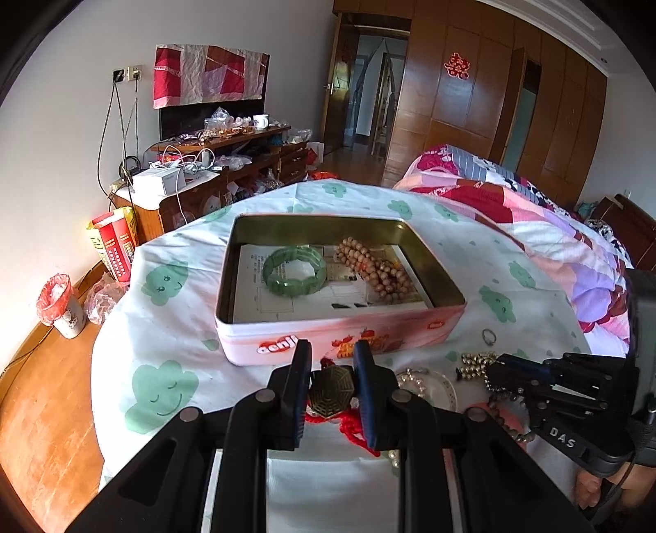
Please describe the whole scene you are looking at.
You are in a bedroom, with your gripper reaching over a cloth-covered surface that holds an open tin and several pieces of jewellery. A colourful quilt is heaped behind it on the right, and a cluttered wooden desk with a partly covered screen stands against the wall on the left. At the back there is wood panelling with an open door and a red decoration.

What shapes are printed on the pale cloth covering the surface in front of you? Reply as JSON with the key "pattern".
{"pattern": "green clouds"}

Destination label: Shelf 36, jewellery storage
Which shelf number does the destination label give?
The label gives shelf number 36.

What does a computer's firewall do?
A firewall monitors network traffic and blocks connections that its rules don't allow.

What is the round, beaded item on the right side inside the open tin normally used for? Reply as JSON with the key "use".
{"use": "worn as jewellery"}

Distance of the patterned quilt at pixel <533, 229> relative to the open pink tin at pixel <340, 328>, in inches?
30.1 inches.

